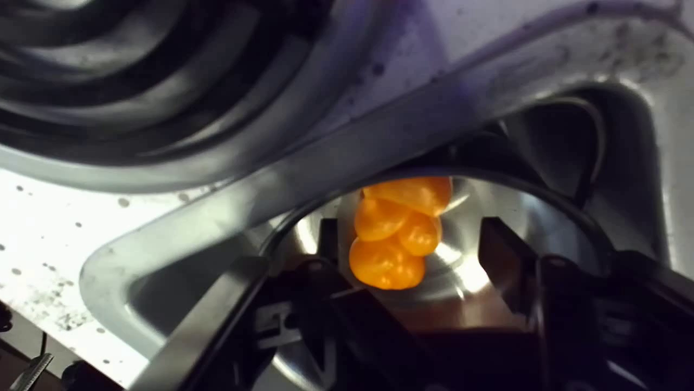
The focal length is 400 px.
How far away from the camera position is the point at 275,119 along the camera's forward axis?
8.8cm

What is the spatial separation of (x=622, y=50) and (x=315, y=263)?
0.092m

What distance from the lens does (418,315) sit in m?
0.193

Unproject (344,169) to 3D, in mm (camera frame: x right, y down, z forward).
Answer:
(-1, -7, 103)

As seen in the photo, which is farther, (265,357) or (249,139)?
(265,357)

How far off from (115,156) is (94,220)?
3.6cm

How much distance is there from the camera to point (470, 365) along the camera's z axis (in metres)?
0.083

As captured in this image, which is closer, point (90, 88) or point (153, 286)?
point (90, 88)

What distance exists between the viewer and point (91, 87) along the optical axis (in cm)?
8.6

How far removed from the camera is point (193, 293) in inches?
6.00

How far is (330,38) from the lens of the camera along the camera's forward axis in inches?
3.02

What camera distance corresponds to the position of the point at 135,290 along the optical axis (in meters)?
0.135

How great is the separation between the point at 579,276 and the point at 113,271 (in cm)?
14.4

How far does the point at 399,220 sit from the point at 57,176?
0.103 metres

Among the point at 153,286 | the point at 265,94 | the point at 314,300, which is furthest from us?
the point at 153,286

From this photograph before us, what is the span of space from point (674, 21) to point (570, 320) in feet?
0.222

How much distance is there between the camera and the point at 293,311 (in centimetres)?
11.6

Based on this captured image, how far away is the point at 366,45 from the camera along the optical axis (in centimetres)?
8.4

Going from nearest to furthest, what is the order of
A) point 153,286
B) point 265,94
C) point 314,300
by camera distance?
point 265,94, point 314,300, point 153,286

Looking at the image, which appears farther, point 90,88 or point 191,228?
point 191,228

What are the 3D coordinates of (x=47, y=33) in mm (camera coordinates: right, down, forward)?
(-60, -33, 80)

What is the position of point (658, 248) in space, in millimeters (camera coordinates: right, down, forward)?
(91, 15, 116)

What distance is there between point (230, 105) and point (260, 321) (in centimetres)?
6.1
